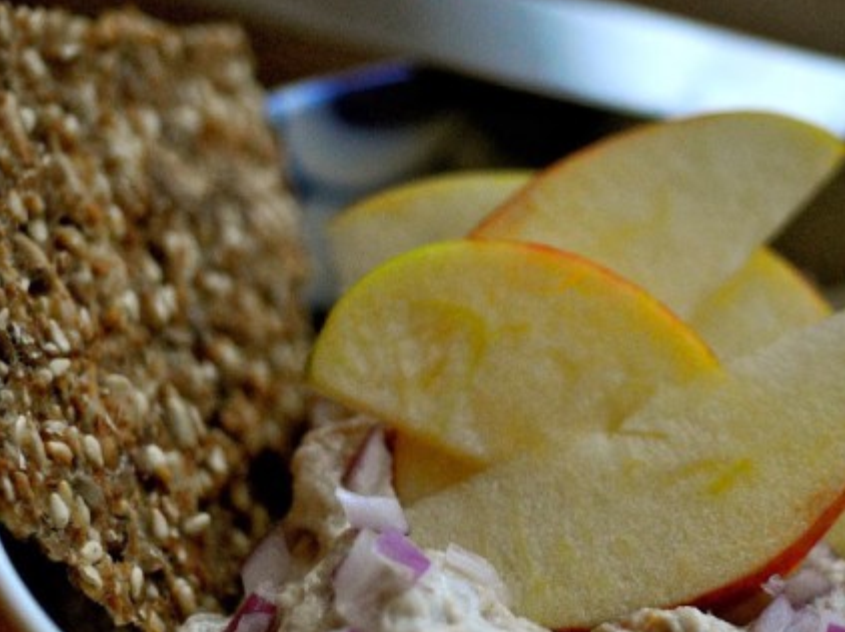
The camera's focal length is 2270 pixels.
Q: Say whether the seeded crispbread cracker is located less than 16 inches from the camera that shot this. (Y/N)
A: Y.
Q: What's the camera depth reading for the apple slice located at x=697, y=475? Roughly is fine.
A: 10 inches.
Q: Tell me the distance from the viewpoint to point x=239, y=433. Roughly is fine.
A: 11 inches.
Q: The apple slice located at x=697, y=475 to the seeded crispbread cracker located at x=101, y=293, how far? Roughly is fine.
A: 3 inches.
